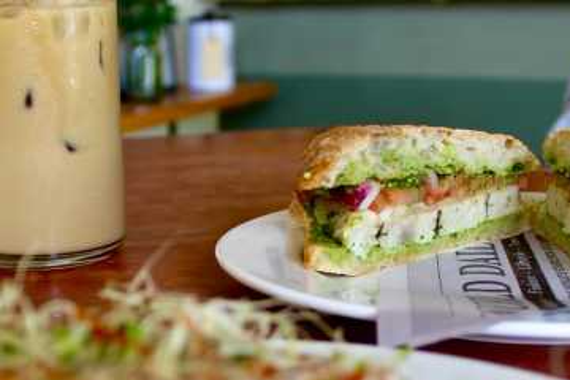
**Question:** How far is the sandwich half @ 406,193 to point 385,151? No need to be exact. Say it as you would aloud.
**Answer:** two centimetres

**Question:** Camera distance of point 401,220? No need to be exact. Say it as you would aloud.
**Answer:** sixty-eight centimetres

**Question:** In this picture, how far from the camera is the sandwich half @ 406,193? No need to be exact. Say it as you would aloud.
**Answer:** seventy centimetres

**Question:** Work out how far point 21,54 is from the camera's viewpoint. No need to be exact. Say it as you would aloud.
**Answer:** fifty-nine centimetres

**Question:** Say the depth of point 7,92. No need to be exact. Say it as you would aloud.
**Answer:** fifty-nine centimetres

